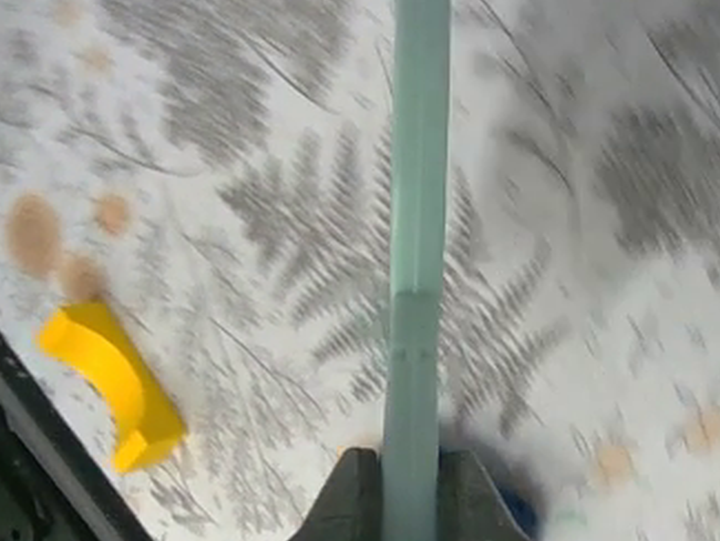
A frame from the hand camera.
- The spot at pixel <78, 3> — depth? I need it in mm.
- ~441 mm.
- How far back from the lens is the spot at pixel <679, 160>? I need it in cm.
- ~30.0 cm.
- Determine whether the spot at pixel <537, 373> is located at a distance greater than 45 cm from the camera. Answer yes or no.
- No.
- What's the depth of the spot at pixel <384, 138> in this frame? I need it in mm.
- ~359 mm.
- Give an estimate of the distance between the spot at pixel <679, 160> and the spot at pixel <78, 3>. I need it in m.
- ~0.277 m.
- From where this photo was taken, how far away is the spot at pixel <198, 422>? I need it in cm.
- ~42.0 cm.
